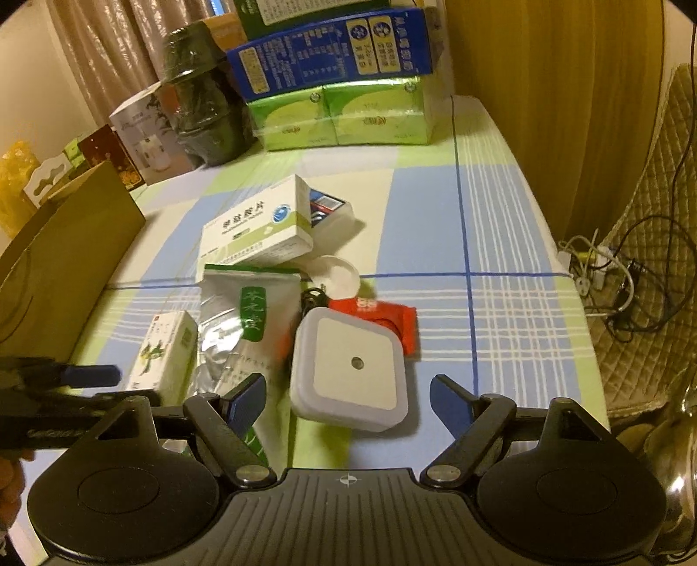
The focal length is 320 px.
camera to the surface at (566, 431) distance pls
71 mm

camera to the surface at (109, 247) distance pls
370 mm

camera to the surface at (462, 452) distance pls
65 mm

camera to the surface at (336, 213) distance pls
284 mm

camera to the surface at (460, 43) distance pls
417 mm

